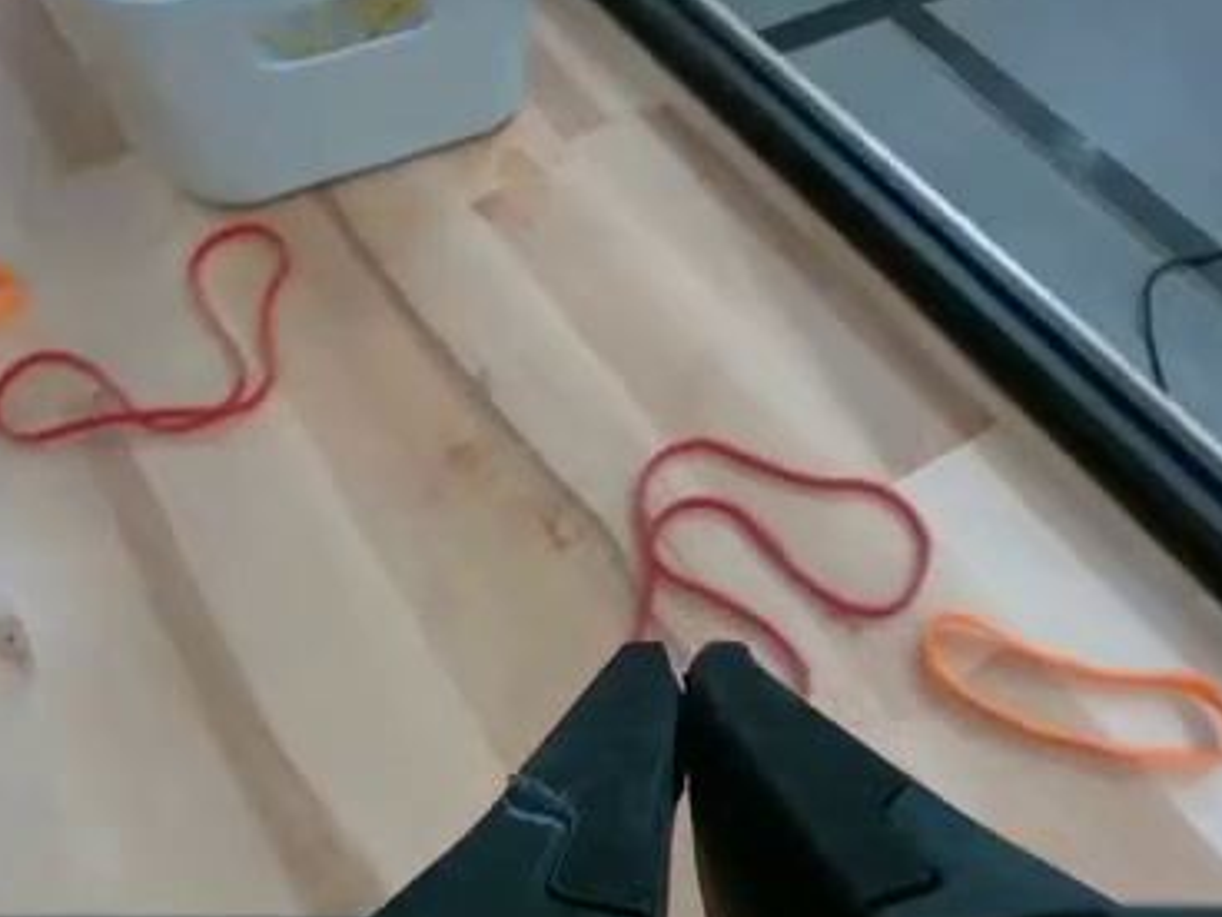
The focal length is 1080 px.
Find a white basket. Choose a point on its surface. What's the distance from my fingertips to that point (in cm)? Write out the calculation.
Where the fingertips would meet: pixel (694, 698), depth ≈ 10.9 cm
White basket: pixel (260, 121), depth ≈ 33.3 cm
Forward = object depth - fingertip depth = 33.3 - 10.9 = 22.4 cm
Right of the fingertips ≈ -11.2 cm
Down from the fingertips ≈ -14.0 cm
Total distance = √(forward² + right² + down²) = √(22.4² + (-11.2)² + (-14.0)²) = 28.7 cm
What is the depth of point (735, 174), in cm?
37.3
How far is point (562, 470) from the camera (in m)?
0.307
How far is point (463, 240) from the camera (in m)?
0.354
